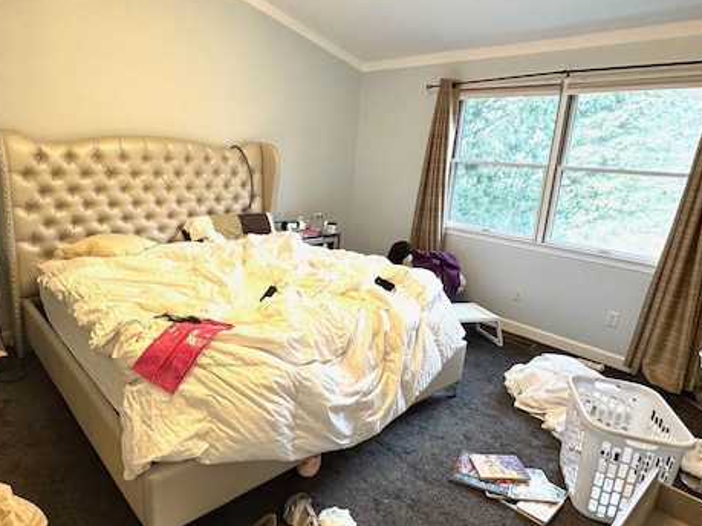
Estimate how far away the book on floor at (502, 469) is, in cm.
213.5
